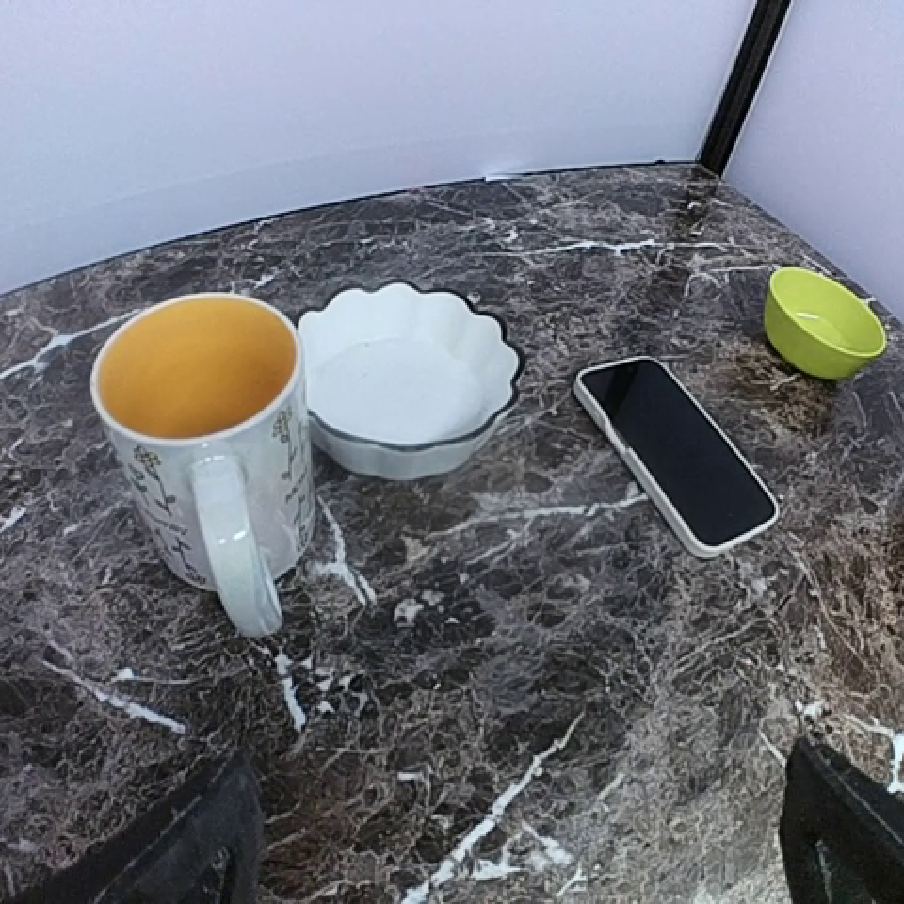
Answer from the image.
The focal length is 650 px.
Question: Move the flowered mug near (198,385), not the camera: which way, horizontally, gets it centred in the image?
Answer: Right

Question: Would the white scalloped bowl near (413,375) require a move to the left to line up with the stationary gripper?
Answer: No

Question: Which lateral direction should the pale-edged phone near (680,456) be displaced in so that it is horizontally centred in the frame, the camera remaining stationary?
Answer: Left

